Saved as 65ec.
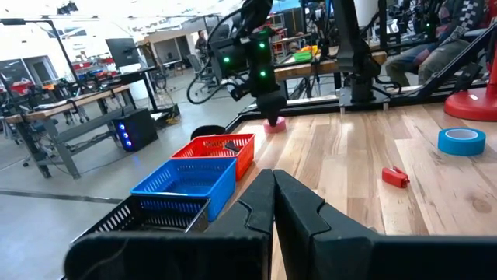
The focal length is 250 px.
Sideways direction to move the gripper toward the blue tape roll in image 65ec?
right
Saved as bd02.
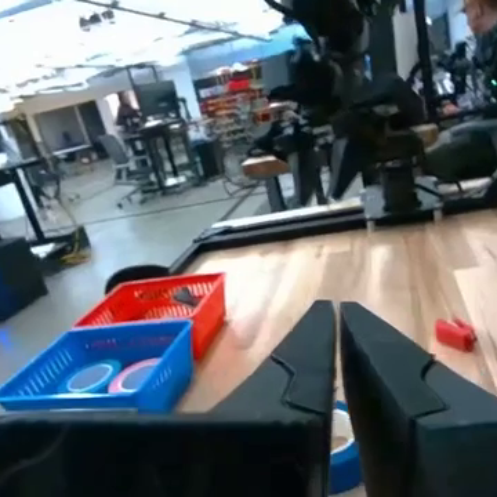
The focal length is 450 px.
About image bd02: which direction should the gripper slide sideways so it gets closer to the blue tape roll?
right
